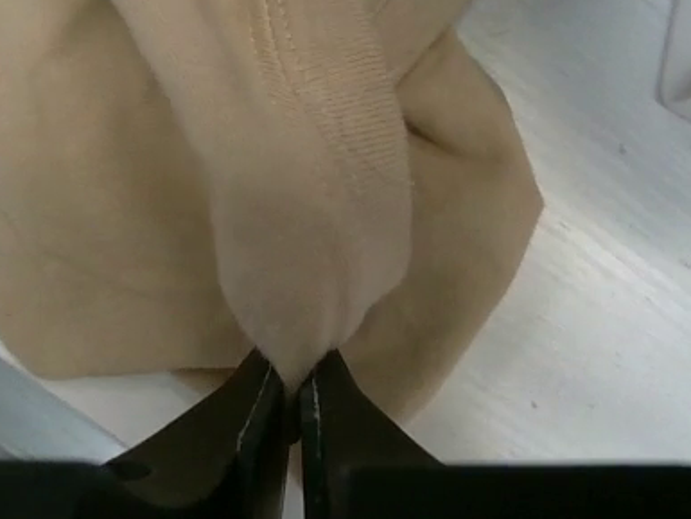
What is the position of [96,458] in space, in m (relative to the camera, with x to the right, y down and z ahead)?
(-0.066, 0.053, 0.184)

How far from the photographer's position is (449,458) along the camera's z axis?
0.178m

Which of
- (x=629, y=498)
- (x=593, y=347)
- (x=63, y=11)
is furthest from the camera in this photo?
(x=593, y=347)

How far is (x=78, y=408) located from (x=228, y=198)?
0.281 feet

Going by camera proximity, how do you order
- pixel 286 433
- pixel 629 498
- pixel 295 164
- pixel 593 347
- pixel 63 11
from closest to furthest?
pixel 629 498, pixel 286 433, pixel 295 164, pixel 63 11, pixel 593 347

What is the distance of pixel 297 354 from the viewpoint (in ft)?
0.408

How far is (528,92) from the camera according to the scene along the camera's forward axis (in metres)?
0.173

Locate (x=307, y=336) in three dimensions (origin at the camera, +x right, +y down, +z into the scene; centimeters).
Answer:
(-0.7, 1.4, 12.8)

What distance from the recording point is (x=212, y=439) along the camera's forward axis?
8.7cm

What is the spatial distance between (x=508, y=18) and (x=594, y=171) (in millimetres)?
43

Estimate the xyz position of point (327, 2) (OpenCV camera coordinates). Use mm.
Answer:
(-3, -47, 129)

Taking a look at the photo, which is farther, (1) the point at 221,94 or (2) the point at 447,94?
(2) the point at 447,94

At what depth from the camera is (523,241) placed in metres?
0.165

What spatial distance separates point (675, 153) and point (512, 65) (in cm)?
4.5

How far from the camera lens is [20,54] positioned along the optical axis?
156 mm

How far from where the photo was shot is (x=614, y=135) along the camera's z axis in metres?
0.172

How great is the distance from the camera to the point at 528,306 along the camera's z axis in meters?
0.175

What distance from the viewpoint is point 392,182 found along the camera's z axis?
0.132 m

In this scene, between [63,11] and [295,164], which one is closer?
[295,164]

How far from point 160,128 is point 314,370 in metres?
0.071

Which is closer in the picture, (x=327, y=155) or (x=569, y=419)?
(x=327, y=155)

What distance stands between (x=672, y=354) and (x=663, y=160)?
48 mm

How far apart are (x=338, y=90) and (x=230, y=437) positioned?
0.067 meters
